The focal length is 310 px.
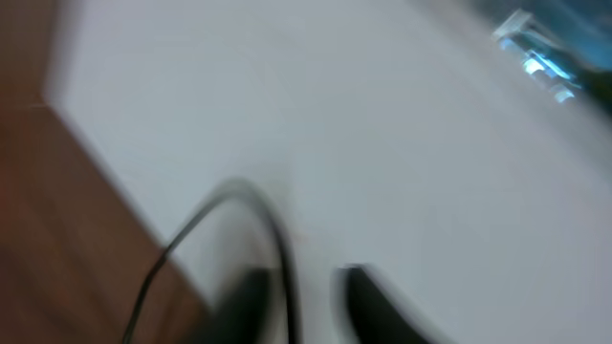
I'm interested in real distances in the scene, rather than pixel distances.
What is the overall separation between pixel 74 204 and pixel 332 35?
0.332m

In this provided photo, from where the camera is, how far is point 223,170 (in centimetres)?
30.6

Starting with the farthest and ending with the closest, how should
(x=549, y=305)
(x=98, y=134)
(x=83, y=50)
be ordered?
1. (x=98, y=134)
2. (x=83, y=50)
3. (x=549, y=305)

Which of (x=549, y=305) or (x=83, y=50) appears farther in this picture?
(x=83, y=50)

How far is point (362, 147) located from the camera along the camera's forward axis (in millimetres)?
235

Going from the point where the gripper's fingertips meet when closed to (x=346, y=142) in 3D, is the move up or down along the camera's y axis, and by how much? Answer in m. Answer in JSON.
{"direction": "up", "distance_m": 0.057}

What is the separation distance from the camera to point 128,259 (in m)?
0.340

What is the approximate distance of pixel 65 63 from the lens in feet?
1.226

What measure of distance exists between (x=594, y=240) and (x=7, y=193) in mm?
498

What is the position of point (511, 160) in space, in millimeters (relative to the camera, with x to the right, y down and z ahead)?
(132, -8, 200)

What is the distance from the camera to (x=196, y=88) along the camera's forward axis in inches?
11.84

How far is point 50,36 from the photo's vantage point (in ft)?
1.106

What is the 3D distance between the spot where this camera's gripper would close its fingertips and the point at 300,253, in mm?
187

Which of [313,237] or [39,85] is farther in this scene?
[39,85]

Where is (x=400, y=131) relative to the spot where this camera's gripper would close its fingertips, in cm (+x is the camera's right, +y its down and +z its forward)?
(6.6, -6.3, 12.6)

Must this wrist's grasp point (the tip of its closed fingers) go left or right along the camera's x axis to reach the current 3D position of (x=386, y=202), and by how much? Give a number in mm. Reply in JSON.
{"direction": "right", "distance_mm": 60}

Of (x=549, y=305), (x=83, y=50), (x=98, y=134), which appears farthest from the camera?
(x=98, y=134)

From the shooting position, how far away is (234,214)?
1.018 feet

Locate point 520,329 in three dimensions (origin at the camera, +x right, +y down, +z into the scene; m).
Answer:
(0.144, 0.106, 0.208)

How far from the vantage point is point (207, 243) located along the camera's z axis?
0.339m

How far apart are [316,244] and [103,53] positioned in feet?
1.071

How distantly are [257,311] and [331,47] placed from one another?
0.204m

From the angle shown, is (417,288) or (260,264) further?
(260,264)

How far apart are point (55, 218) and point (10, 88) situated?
0.164m

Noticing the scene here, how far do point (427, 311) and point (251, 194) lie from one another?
179mm

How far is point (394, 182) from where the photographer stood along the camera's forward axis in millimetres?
229

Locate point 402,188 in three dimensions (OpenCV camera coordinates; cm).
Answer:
(6.9, 1.2, 22.8)
